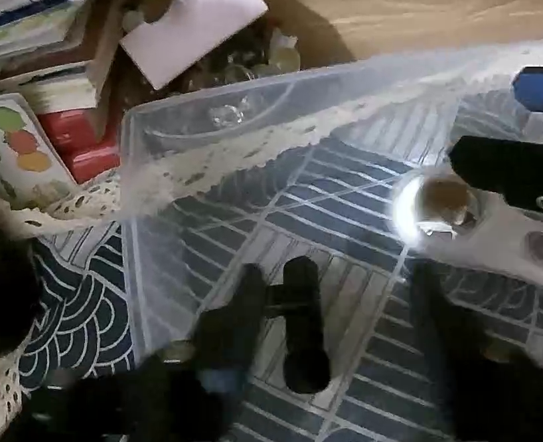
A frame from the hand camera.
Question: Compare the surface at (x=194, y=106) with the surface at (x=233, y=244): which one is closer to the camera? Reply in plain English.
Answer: Between the surface at (x=194, y=106) and the surface at (x=233, y=244), the one more in the foreground is the surface at (x=194, y=106).

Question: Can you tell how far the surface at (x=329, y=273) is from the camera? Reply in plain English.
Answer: The distance from the camera to the surface at (x=329, y=273) is 0.191 m.

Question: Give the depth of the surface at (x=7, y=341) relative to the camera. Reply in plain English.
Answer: The surface at (x=7, y=341) is at a depth of 0.175 m.

